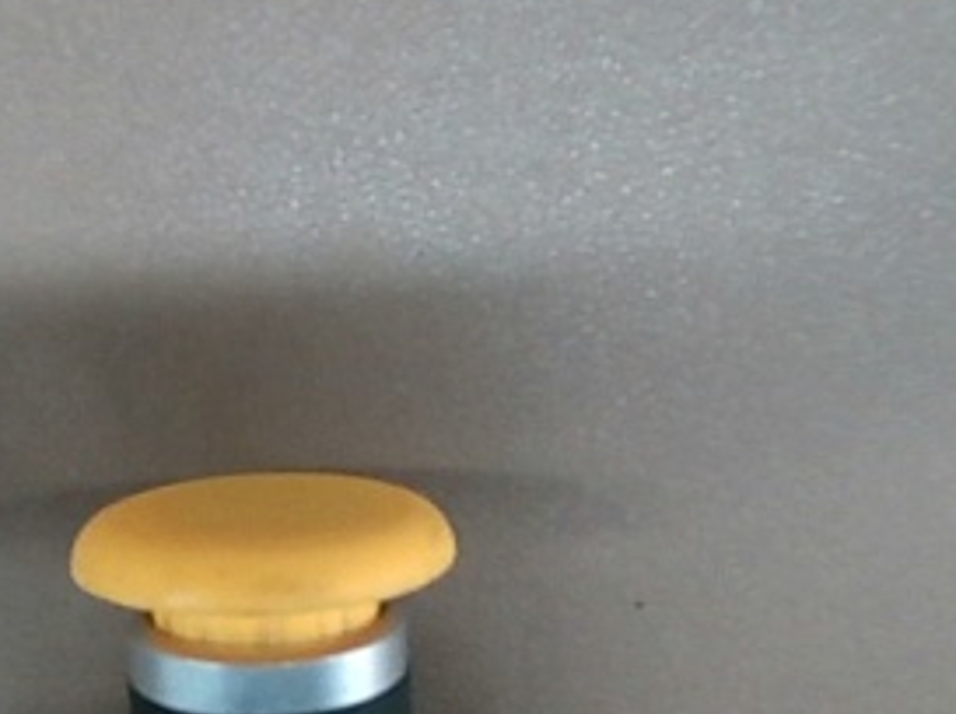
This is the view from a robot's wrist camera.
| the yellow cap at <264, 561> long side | 4 centimeters |
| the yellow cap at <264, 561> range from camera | 14 centimeters |
